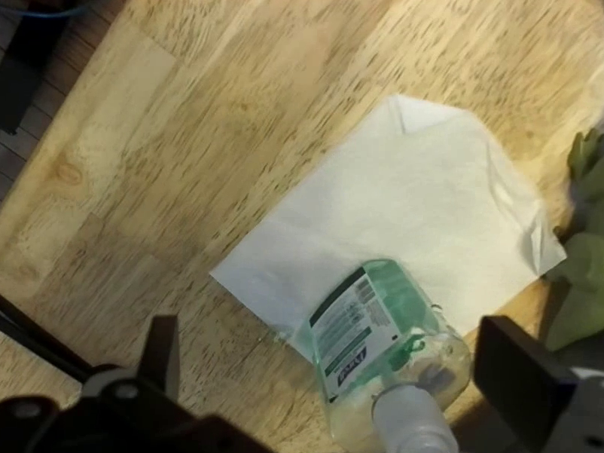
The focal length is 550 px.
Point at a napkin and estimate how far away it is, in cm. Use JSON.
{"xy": [418, 196], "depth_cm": 31.3}
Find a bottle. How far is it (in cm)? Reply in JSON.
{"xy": [391, 354], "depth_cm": 23.7}
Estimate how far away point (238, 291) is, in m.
0.337
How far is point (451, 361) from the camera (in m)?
0.233
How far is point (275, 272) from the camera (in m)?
0.332
